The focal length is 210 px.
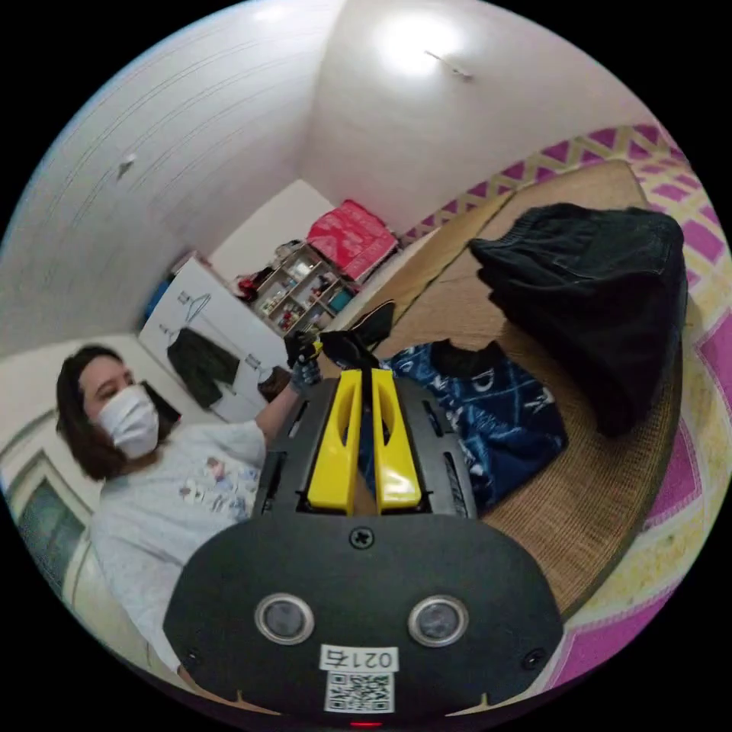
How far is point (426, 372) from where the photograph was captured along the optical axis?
0.494 m

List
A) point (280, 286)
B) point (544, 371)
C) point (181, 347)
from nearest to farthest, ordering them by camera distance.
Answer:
point (544, 371), point (181, 347), point (280, 286)

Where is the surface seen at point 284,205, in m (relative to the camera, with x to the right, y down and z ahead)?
(-1.322, -2.654, 2.705)

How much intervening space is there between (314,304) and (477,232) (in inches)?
94.91

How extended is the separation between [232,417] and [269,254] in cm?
240.1

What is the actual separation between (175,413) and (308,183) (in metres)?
3.868

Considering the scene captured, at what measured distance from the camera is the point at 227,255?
102.52 inches

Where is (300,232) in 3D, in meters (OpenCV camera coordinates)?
(-1.050, -2.158, 2.871)

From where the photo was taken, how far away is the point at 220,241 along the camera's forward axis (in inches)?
100.52

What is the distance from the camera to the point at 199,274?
195.6 centimetres

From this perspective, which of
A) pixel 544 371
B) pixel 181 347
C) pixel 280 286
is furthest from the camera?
pixel 280 286

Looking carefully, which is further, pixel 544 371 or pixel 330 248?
pixel 330 248

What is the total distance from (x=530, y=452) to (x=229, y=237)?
12.993 feet

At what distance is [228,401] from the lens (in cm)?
245.3

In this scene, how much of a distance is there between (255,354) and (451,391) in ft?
8.463

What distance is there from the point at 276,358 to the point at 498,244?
8.547 ft

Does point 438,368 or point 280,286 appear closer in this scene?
point 438,368

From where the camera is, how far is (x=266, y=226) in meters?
2.695

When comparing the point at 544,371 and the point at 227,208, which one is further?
the point at 227,208

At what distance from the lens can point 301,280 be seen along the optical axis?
9.288ft

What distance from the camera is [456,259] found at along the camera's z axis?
909mm

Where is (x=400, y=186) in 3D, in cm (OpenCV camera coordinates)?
(37.2, -206.3, 187.2)

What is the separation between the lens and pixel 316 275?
2.948 metres
